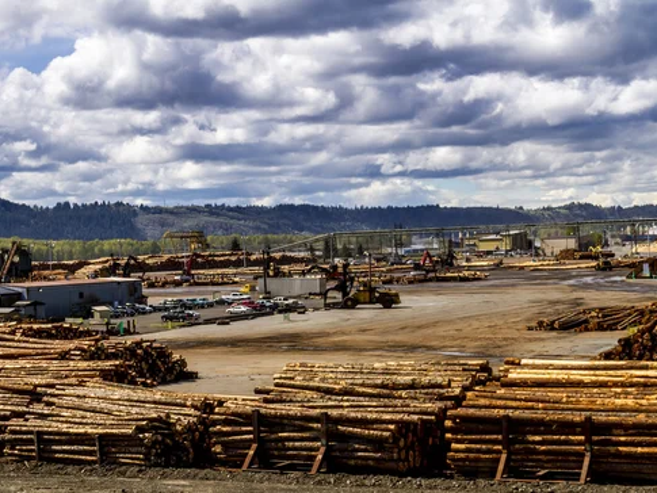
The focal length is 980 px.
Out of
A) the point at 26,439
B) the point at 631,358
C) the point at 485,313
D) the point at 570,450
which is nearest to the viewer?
the point at 570,450

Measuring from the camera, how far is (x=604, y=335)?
5934 centimetres

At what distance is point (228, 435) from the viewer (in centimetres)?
2716

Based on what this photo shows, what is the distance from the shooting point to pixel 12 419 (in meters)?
30.4

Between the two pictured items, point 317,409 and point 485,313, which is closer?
point 317,409

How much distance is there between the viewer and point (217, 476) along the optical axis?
26115 mm

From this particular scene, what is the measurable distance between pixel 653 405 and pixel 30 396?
1949cm

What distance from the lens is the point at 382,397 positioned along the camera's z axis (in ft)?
89.5

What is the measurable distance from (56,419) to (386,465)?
34.8ft

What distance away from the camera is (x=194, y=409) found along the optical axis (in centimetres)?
2842

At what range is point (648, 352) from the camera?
1619 inches

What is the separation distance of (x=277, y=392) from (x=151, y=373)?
1525 centimetres

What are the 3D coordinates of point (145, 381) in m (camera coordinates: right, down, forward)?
(-7.57, 5.58, 40.65)

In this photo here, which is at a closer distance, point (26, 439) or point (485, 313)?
point (26, 439)

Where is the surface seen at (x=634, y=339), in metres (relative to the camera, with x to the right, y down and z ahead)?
(13.10, 3.97, 41.75)

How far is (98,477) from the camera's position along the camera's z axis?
26.8 metres

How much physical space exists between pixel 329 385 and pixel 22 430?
9329 millimetres

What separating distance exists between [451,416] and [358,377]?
4.31m

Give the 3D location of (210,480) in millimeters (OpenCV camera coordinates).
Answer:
(-3100, 6148, 25804)

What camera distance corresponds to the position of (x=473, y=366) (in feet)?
95.0

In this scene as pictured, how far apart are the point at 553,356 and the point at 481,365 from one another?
21.1 metres

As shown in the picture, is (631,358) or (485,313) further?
(485,313)

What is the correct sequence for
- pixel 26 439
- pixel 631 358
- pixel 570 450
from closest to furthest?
pixel 570 450, pixel 26 439, pixel 631 358
